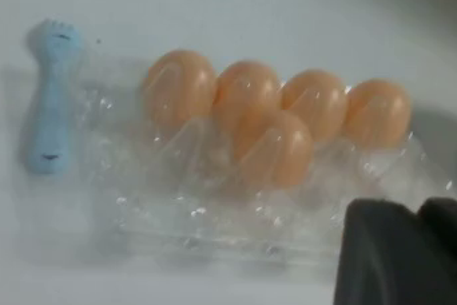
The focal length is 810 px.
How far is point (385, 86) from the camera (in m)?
0.556
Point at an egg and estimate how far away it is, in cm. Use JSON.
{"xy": [314, 94], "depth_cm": 52.9}
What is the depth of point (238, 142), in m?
0.498
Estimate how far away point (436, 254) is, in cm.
9.3
